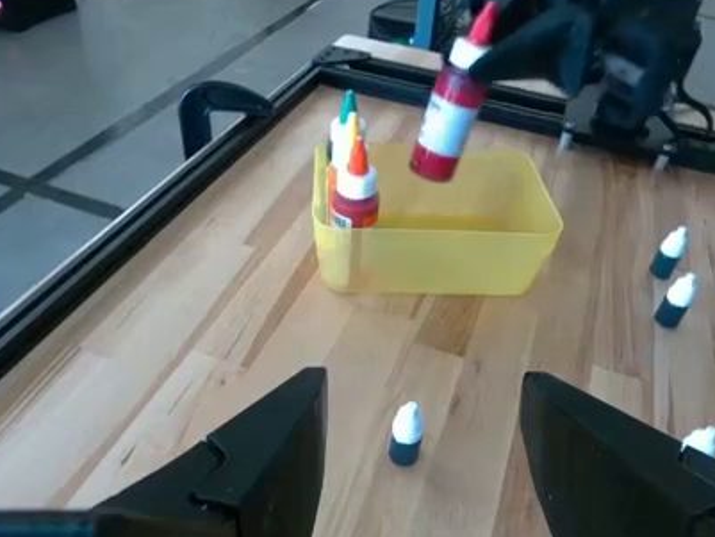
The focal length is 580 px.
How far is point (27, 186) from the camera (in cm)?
197.0
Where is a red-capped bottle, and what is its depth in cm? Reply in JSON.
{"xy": [459, 95], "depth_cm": 37.8}
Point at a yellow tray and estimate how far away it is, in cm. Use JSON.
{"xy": [462, 238], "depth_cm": 42.1}
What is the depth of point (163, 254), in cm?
47.5
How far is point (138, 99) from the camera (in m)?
2.514
